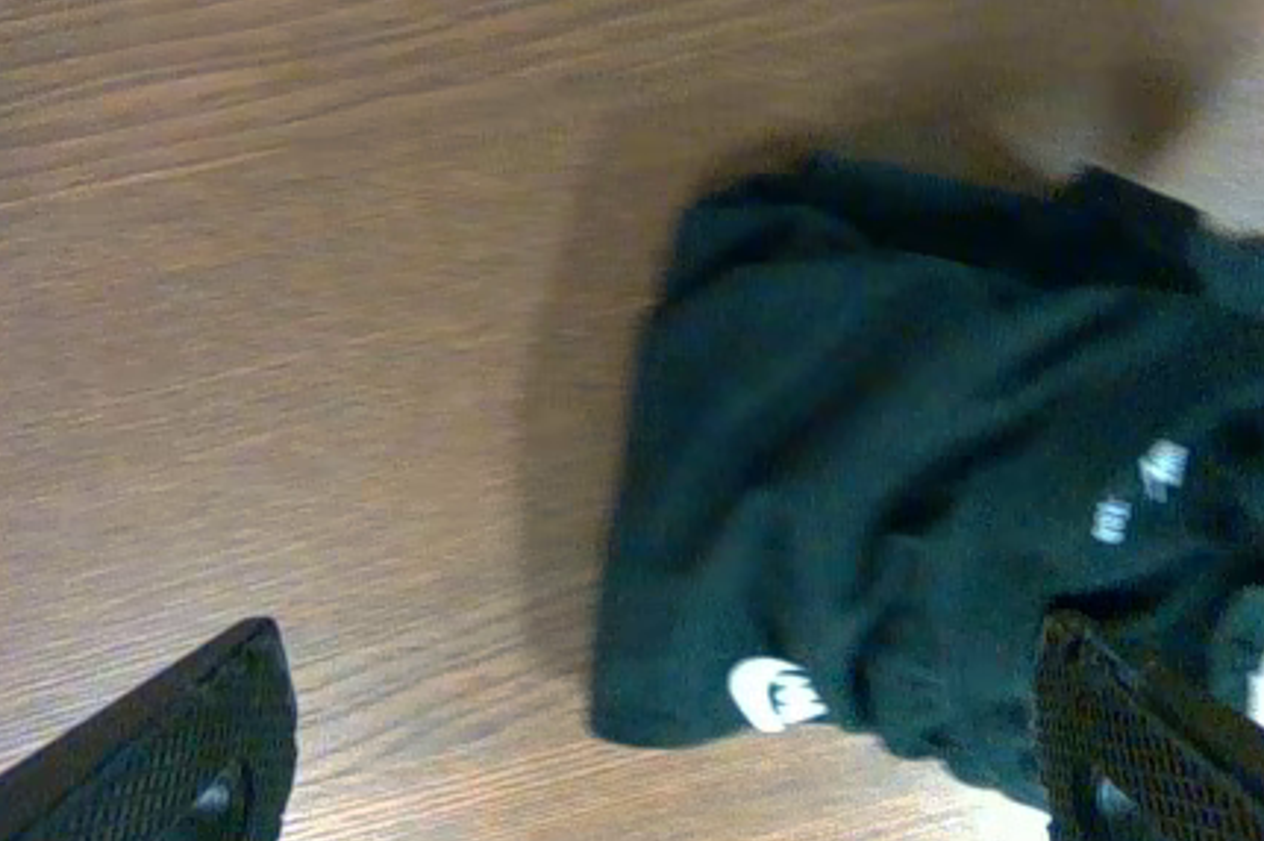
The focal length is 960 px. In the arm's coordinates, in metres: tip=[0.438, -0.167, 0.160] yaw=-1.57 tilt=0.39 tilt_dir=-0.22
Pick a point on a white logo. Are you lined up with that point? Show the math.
White logo: pixel (768, 683)
Going straight down, the gripper lands at: (610, 407)
Error right in the image ≈ 0.038 m
Error up in the image ≈ -0.063 m
Image right, in the arm's axes = (cos(yaw), sin(yaw)) = (cos(-1.57), sin(-1.57)) = (0.001, -1.000)
Image up, in the arm's axes = (-sin(yaw), cos(yaw)) = (1.000, 0.001)
Move = error right × image right + error up × image up = 0.038 × (0.001, -1.000) + (-0.063) × (1.000, 0.001) = (-0.063, -0.038) m
New position = tip + move = (0.438, -0.167) + (-0.063, -0.038) = (0.375, -0.205) m
Distance to move = √((-0.063)² + (-0.038)²) = 0.074 m
Lined up (within 0.02 m)? 0.074 ≥ 0.02, so no
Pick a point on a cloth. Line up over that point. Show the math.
Cloth: pixel (1009, 404)
Going straight down, the gripper lands at: (610, 407)
Error right in the image ≈ 0.085 m
Error up in the image ≈ 0.010 m
Image right, in the arm's axes = (cos(yaw), sin(yaw)) = (cos(-1.57), sin(-1.57)) = (0.001, -1.000)
Image up, in the arm's axes = (-sin(yaw), cos(yaw)) = (1.000, 0.001)
Move = error right × image right + error up × image up = 0.085 × (0.001, -1.000) + 0.010 × (1.000, 0.001) = (0.010, -0.085) m
New position = tip + move = (0.438, -0.167) + (0.010, -0.085) = (0.448, -0.252) m
Distance to move = √(0.010² + (-0.085)²) = 0.086 m
Lined up to begin with (within 0.02 m)? 0.086 ≥ 0.02, so no
